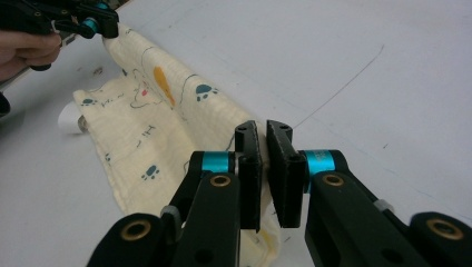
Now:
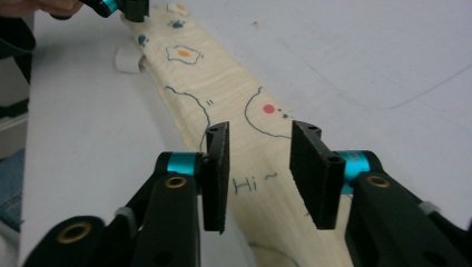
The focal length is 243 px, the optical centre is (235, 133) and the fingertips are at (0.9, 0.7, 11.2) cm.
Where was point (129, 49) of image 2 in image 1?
[71, 109]
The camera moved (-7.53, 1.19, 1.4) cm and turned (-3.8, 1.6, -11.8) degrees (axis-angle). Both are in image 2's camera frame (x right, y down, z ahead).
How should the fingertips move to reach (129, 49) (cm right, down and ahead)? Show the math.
Same point in image 1: (71, 109)
Lens distortion: small
With the camera's turn undone = (71, 109) rotated by (3.8, -1.6, 11.8) degrees = (69, 57)
Parallax in x = 69 - 129 = -60 px
Pixels from centre = 69 - 235 = -166 px
Depth = (focal length * move right - pixels from centre * move ahead) / parallax = (243 * (-7.53) - (-166) * 1.4) / (-60) = (-1829.79 - (-232.4)) / (-60) = -1597.39 / (-60) = 26.6 cm
Right of the camera = (x - centre x) * depth / focal length = (129 - 235) * 26.6 / 243 = -11.6 cm
Down from the camera = (y - centre y) * depth / focal length = (49 - 133) * 26.6 / 243 = -9.2 cm
Offset = (right, down, depth) - fingertips = (-11.6, -9.2, 26.6) - (0.9, 0.7, 11.2) = (-12.5, -9.9, 15.4) cm
Between the fingers? no
